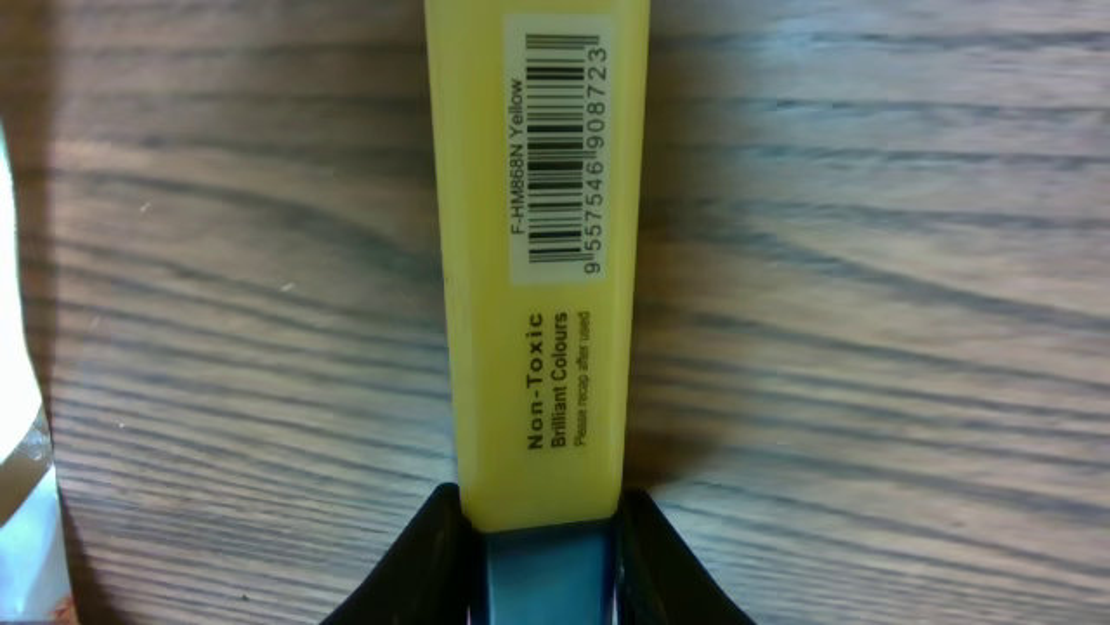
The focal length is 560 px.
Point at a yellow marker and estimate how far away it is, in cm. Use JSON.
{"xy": [538, 59], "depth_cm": 6.2}
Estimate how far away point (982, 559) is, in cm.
9.6
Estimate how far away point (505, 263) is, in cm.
6.8
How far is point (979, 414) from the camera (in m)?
0.087
